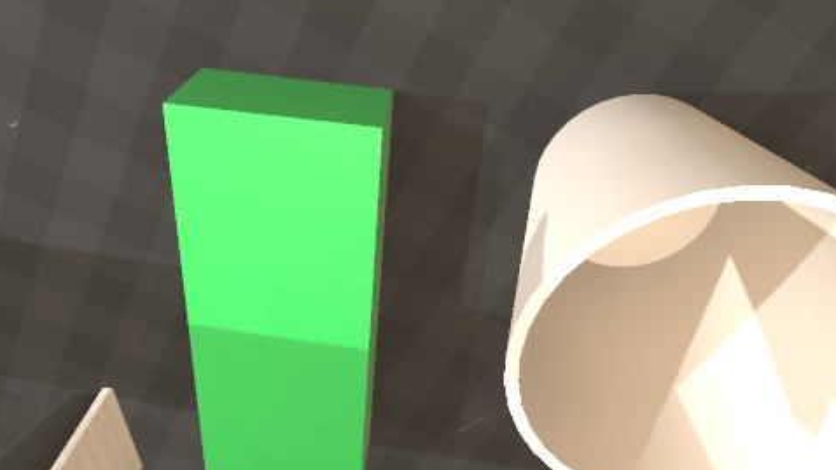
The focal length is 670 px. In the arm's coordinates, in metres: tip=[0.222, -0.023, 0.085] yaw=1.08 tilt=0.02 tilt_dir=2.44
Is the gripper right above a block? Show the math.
Block: at (280, 273)
Spot straight below the gripper: (468, 119)
Gap right in the picture ≈ -0.057 m
Gap up in the picture ≈ -0.038 m
Picture right, in the arm's axes = (cos(yaw), sin(yaw)) = (cos(1.08), sin(1.08)) = (0.471, 0.882)
Picture up, in the arm's axes = (-sin(yaw), cos(yaw)) = (-0.882, 0.471)
Move = gap right · picture right + gap up · picture up = -0.057 · (0.471, 0.882) + (-0.038) · (-0.882, 0.471) = (0.007, -0.068) m
Goal = tip + move = (0.222, -0.023) + (0.007, -0.068) = (0.229, -0.091) m
Distance to move = √(0.007² + (-0.068)²) = 0.068 m
Lined up (within 0.02 m)? 0.068 ≥ 0.02, so no
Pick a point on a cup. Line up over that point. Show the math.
Cup: at (700, 310)
Spot straight below the gripper: (468, 119)
Gap right in the picture ≈ 0.073 m
Gap up in the picture ≈ -0.051 m
Picture right, in the arm's axes = (cos(yaw), sin(yaw)) = (cos(1.08), sin(1.08)) = (0.471, 0.882)
Picture up, in the arm's axes = (-sin(yaw), cos(yaw)) = (-0.882, 0.471)
Move = gap right · picture right + gap up · picture up = 0.073 · (0.471, 0.882) + (-0.051) · (-0.882, 0.471) = (0.079, 0.040) m
Goal = tip + move = (0.222, -0.023) + (0.079, 0.040) = (0.301, 0.017) m
Distance to move = √(0.079² + 0.040²) = 0.089 m
Lined up to begin with (within 0.02 m)? 0.089 ≥ 0.02, so no
